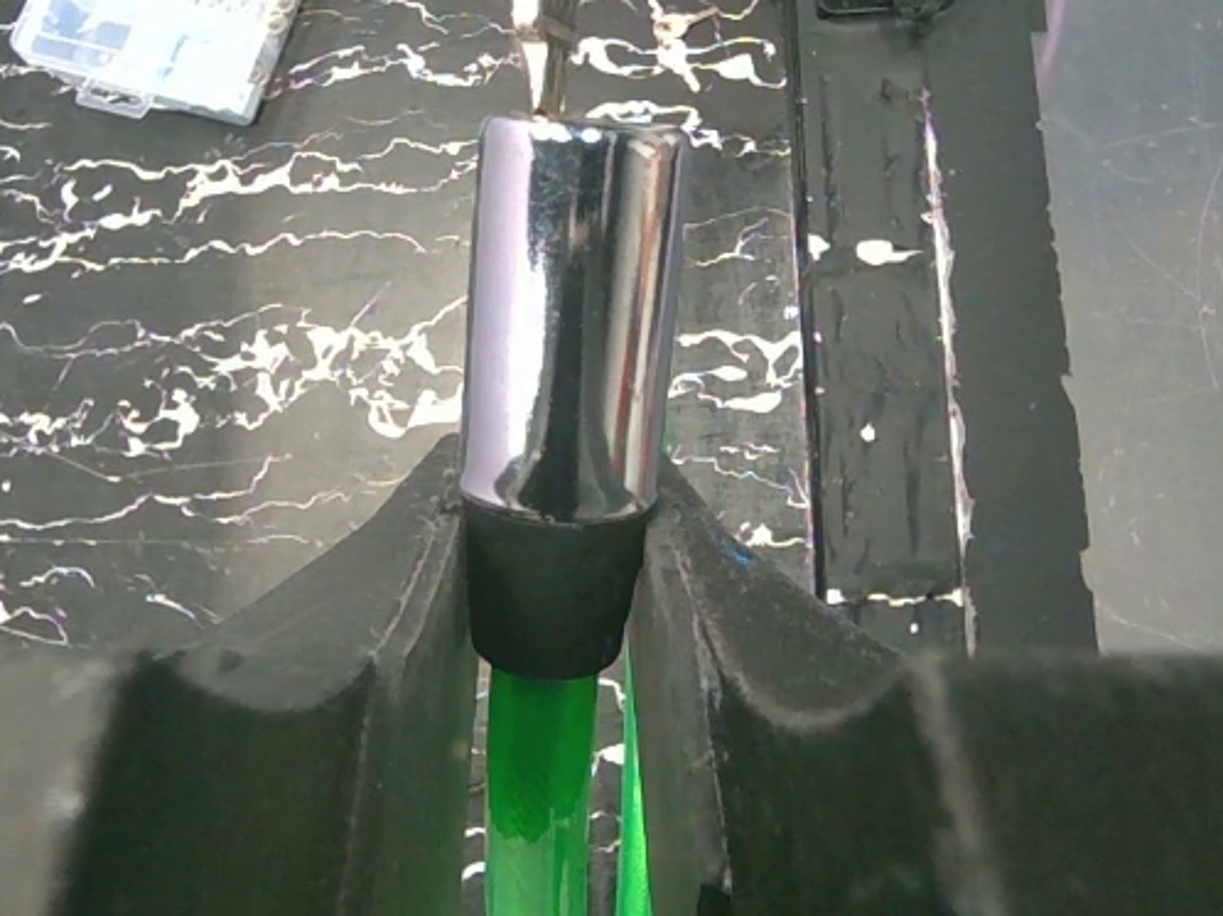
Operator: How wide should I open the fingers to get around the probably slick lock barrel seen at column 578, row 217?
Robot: 2.0 centimeters.
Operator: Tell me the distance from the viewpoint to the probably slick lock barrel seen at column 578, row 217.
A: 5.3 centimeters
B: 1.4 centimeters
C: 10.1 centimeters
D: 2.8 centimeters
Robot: C
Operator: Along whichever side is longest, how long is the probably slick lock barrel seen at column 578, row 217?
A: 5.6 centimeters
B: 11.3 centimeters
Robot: A
